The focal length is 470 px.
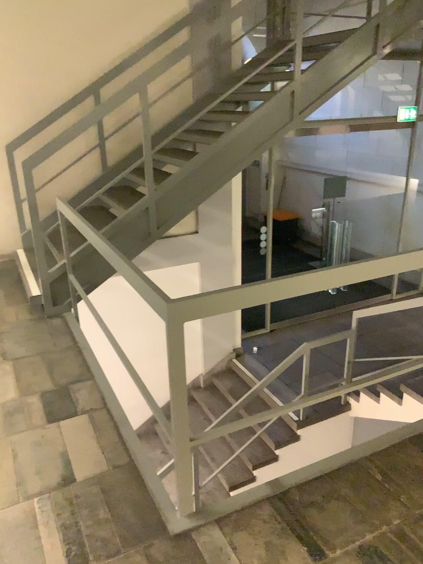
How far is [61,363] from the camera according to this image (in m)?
2.89

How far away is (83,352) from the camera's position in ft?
9.96

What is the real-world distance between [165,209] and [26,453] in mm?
2079

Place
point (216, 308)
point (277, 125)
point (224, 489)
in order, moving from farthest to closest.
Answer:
point (277, 125) → point (224, 489) → point (216, 308)

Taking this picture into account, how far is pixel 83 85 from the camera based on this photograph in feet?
14.8

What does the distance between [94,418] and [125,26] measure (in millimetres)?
3814

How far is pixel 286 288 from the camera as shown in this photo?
5.69 ft

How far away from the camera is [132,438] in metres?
2.17

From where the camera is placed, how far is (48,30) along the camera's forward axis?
4289 millimetres

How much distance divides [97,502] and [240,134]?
9.42 ft

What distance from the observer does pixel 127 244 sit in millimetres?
3592

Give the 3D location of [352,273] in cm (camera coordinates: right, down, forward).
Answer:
(58, -1, 192)

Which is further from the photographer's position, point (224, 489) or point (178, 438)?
point (224, 489)

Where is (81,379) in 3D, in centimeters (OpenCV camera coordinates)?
(-75, 60, 271)

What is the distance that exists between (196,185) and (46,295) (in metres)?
1.43

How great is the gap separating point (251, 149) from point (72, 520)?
9.77 feet

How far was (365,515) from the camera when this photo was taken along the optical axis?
1779 millimetres

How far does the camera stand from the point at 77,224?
2527 millimetres

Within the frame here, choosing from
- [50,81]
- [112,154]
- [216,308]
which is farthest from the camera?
[112,154]

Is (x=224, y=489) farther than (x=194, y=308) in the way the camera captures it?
Yes

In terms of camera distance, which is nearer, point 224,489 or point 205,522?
point 205,522

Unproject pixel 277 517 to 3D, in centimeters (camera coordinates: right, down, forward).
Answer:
(25, 92, 178)

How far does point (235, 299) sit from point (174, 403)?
1.38 feet
